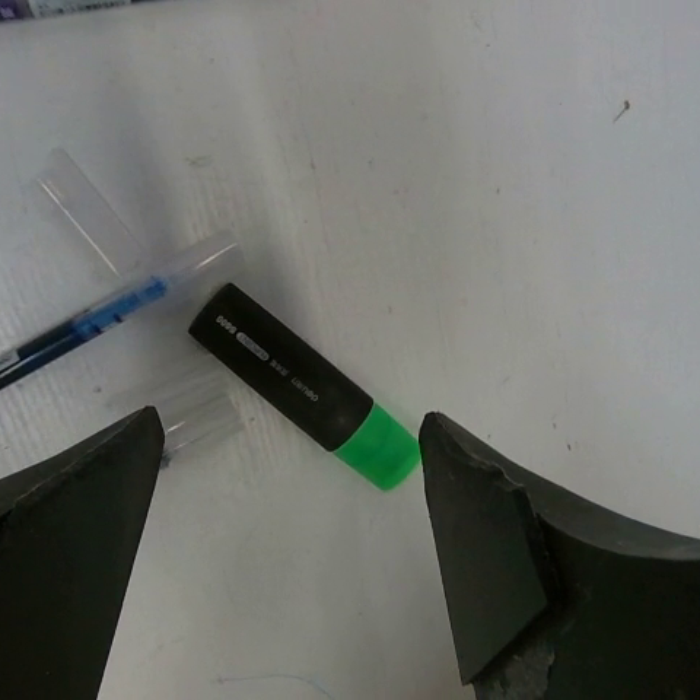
Query: How far is it from the fingertips to the blue pen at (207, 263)? Answer in centimeters.
Result: 8.4 centimeters
